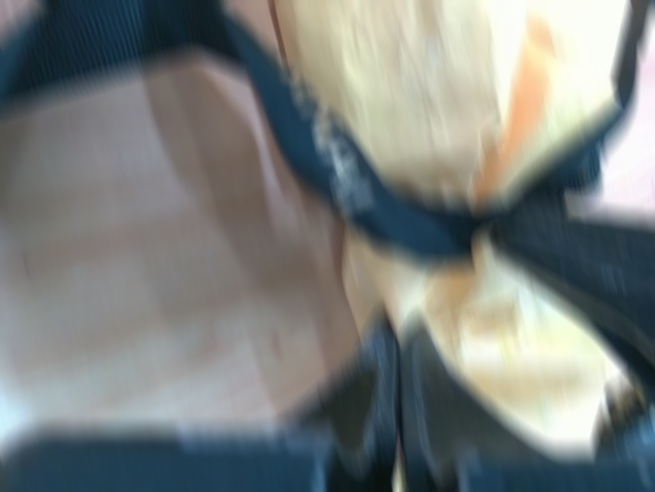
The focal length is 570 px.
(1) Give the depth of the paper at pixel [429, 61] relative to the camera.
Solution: 0.110 m
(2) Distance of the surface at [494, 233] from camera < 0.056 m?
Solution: no
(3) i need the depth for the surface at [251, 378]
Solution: 0.151 m
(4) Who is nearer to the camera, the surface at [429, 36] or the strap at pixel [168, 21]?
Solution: the surface at [429, 36]
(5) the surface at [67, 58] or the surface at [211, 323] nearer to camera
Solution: the surface at [67, 58]
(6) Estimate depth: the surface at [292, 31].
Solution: 0.128 m
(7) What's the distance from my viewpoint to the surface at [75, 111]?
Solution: 0.129 m
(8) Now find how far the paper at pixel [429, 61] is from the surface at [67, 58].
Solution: 0.074 m
